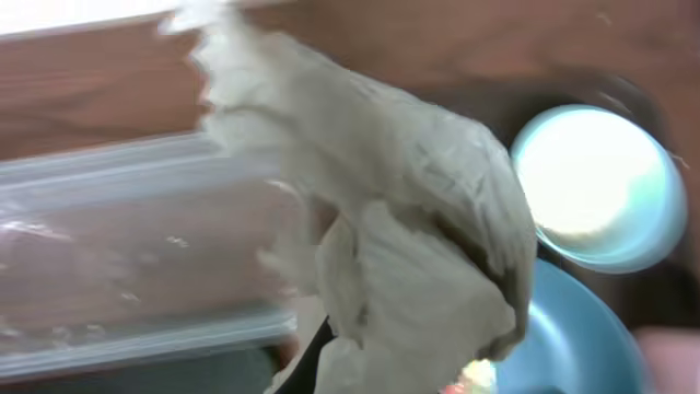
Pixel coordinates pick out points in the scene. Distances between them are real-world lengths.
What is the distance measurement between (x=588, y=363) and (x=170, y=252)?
359mm

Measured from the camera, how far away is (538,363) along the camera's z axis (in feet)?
0.94

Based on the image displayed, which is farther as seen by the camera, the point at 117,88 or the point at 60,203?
the point at 117,88

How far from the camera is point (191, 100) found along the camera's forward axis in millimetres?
347

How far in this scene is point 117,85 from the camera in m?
0.35

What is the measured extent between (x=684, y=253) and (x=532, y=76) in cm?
20.1

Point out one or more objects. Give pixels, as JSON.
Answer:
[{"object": "crumpled napkin", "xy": [383, 220]}]

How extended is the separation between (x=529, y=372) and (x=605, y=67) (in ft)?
0.95

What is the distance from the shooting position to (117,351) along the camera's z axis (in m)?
0.30

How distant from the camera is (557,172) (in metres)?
0.30

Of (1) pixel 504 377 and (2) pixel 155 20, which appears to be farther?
(2) pixel 155 20

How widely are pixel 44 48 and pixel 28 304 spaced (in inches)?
10.14

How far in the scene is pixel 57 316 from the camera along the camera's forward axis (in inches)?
12.32

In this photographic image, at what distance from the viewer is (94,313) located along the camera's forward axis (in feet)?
1.02

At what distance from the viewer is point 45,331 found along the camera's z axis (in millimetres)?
311

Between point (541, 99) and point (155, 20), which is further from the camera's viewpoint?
point (155, 20)

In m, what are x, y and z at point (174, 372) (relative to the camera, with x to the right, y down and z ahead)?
(-0.152, 0.149, 0.300)

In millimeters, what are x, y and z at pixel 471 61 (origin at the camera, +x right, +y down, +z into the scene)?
(115, -132, 342)
